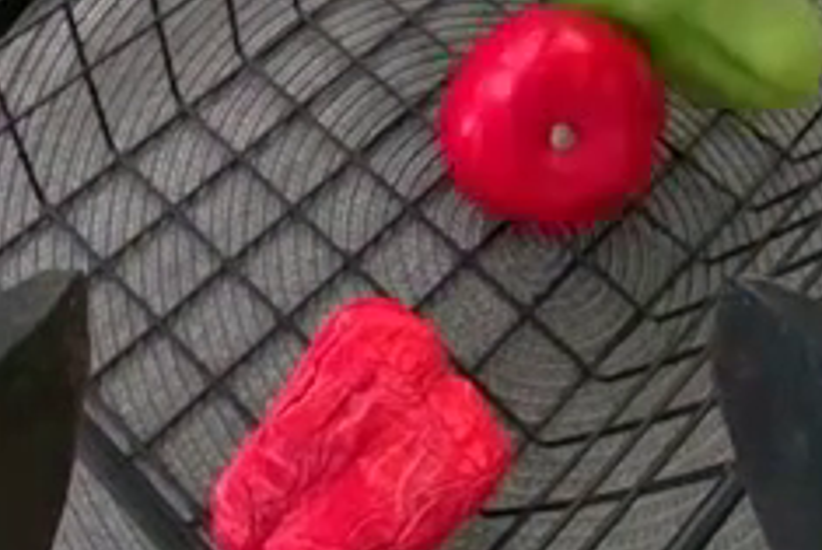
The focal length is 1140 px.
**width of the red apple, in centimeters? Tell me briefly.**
For the red apple, the width is 6.5 cm.

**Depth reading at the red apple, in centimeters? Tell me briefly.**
Looking through the camera, the red apple is about 33.0 cm away.

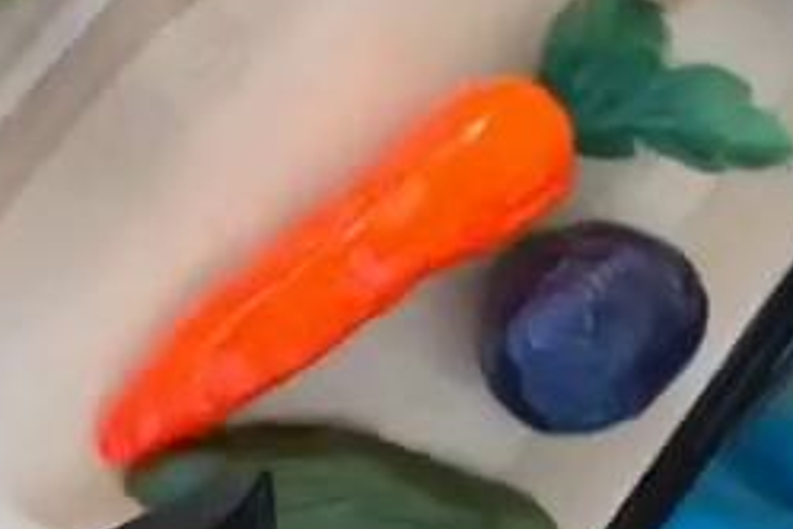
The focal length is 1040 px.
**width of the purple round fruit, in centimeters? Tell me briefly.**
For the purple round fruit, the width is 6.6 cm.

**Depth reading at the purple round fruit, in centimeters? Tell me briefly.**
Looking through the camera, the purple round fruit is about 28.0 cm away.

